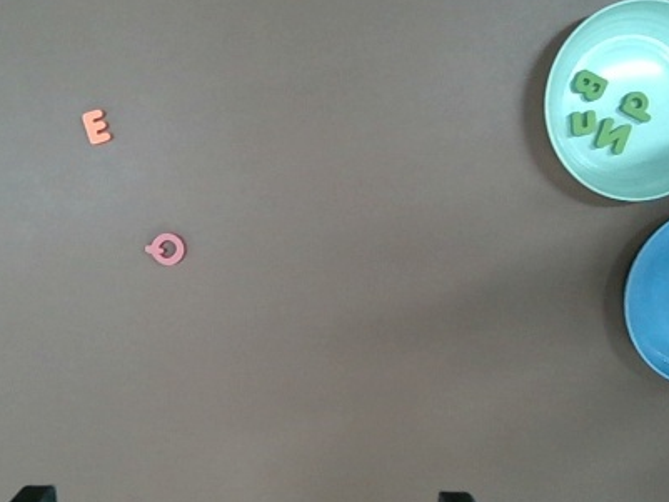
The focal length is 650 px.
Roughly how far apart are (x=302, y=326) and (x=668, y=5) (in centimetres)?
48.2

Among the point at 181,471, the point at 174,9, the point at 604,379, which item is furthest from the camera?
the point at 604,379

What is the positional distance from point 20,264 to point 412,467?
470 mm

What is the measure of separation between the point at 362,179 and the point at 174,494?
39.3 cm

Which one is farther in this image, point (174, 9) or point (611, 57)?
point (611, 57)

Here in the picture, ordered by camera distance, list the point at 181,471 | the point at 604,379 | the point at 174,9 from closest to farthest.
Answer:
1. the point at 174,9
2. the point at 181,471
3. the point at 604,379

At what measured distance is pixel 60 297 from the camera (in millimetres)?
647

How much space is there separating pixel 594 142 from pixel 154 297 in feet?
1.58

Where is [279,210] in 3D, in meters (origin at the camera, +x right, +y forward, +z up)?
(-0.057, 0.665, 0.041)

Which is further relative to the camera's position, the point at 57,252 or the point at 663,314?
the point at 663,314

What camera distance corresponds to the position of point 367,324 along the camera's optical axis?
2.253 ft

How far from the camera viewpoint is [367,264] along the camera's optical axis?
0.68 metres

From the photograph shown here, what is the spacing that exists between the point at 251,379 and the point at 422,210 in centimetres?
25.2

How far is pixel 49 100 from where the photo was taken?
24.71 inches

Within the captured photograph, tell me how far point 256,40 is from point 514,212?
0.32 meters

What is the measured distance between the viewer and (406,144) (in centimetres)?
67.3

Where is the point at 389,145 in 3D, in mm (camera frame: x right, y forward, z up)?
(55, 671, 107)

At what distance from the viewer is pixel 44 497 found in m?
0.14

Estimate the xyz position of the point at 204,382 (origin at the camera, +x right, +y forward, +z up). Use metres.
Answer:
(-0.138, 0.672, -0.140)

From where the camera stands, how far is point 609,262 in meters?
0.71

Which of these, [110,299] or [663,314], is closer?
[110,299]

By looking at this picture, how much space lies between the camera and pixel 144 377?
0.66 m

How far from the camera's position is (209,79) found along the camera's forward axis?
2.113 ft
